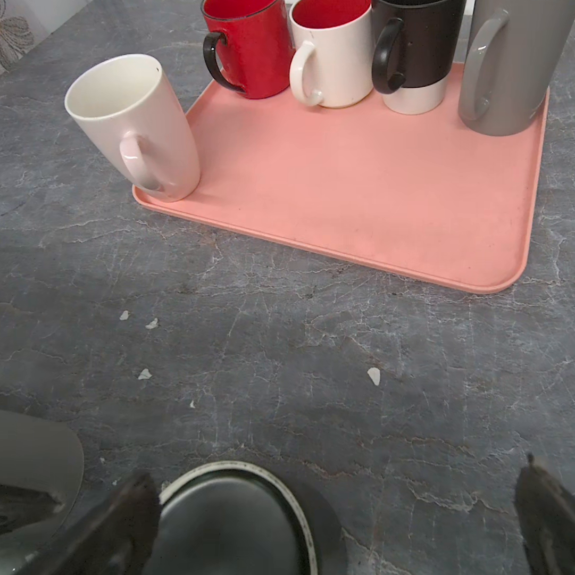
Relative to the black mug at (398, 18), is a leftward gripper move in the camera view a move away from or toward it?

away from

If someone accidentally deleted half the image and the grey mug at (526, 11) survived, which half went, left or right?

left

From the camera's view, which side of the grey mug at (526, 11) should you push, right or left, to slide it toward the white mug at (132, 124)?

right

If an object sitting exactly at the photo's centre swapped places with the pink tray at (405, 196), which way would that object move, right or left?

right

Compared with the black mug at (398, 18), does the white mug at (132, 124) have more room between it and the photo's bottom edge?

no

If a tool sweeps the black mug at (398, 18) leftward in the camera image, does the black mug at (398, 18) get closer to the white mug at (132, 124)?

yes

